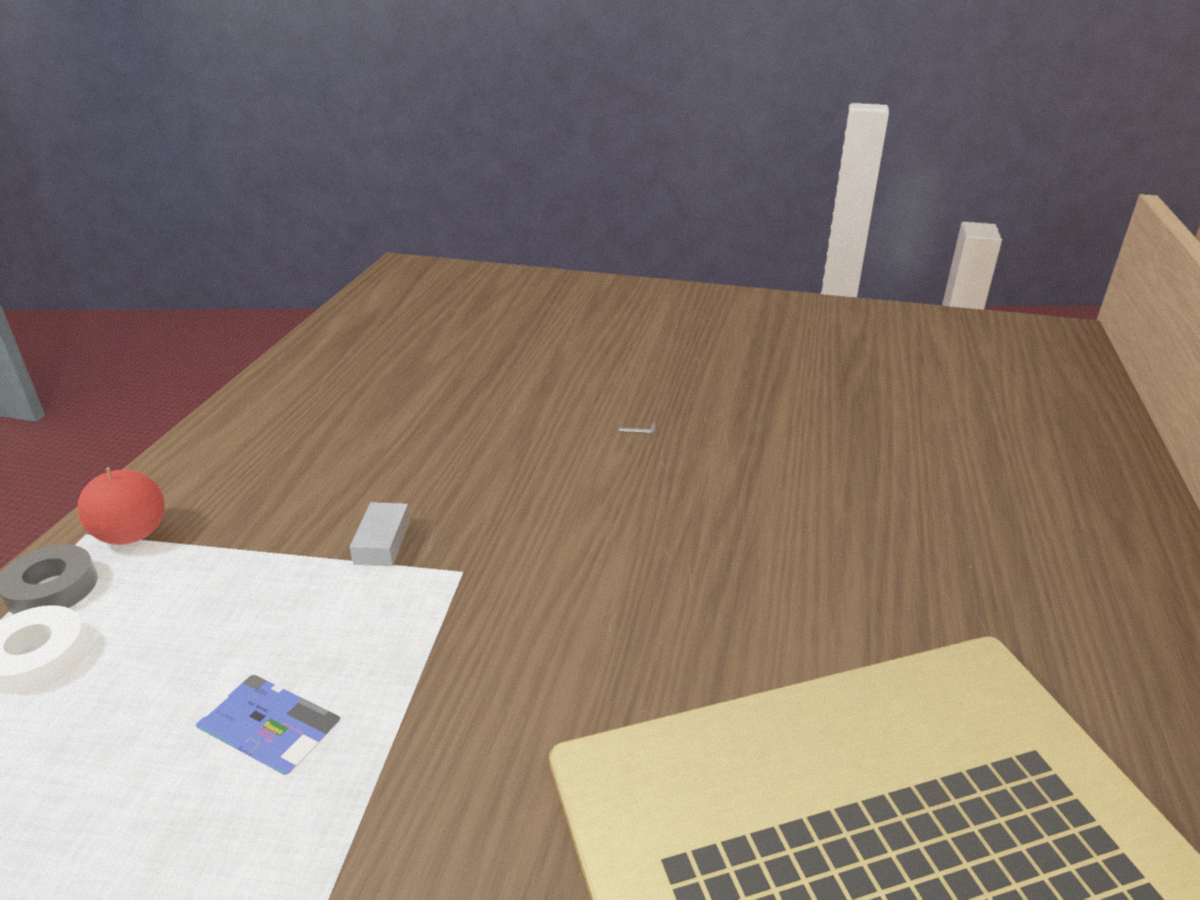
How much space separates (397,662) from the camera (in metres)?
0.662

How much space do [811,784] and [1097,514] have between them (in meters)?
0.439

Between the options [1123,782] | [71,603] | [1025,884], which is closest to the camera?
[1025,884]

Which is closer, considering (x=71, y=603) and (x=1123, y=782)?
(x=1123, y=782)

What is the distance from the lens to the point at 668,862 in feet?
1.693

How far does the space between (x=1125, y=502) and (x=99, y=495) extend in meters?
0.917

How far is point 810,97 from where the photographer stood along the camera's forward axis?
2.655 meters

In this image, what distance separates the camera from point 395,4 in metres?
2.503

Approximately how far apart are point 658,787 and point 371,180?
2570mm

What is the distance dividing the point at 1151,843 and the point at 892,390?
0.567 metres

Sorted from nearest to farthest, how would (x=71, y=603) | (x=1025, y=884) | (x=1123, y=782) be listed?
1. (x=1025, y=884)
2. (x=1123, y=782)
3. (x=71, y=603)

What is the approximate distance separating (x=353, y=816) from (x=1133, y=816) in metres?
0.482

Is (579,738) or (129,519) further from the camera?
(129,519)

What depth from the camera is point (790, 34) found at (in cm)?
255.8

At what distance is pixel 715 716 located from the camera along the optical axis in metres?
0.606

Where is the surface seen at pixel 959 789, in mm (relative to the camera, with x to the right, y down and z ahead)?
(227, 214, 557)

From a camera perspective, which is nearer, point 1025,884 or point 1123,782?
point 1025,884

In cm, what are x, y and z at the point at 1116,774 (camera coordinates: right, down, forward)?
(33.2, 20.8, 56.8)

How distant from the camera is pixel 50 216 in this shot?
111.26 inches

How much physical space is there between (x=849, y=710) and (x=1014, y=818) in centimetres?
11.6

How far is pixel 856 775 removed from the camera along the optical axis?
56.7 centimetres

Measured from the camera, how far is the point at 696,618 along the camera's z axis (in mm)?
702

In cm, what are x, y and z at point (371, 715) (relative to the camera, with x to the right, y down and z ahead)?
(-16.0, 18.6, 62.0)
